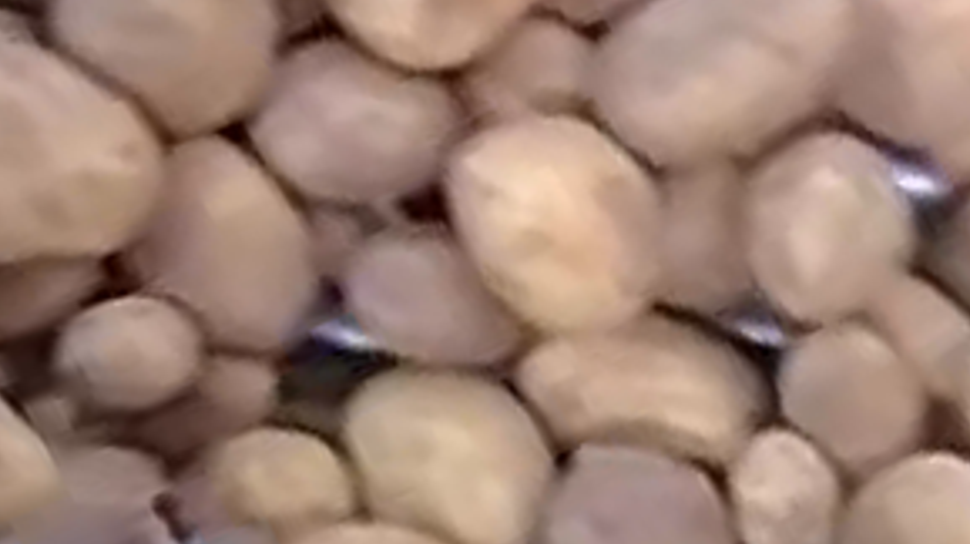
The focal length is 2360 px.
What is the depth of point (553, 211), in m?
0.527
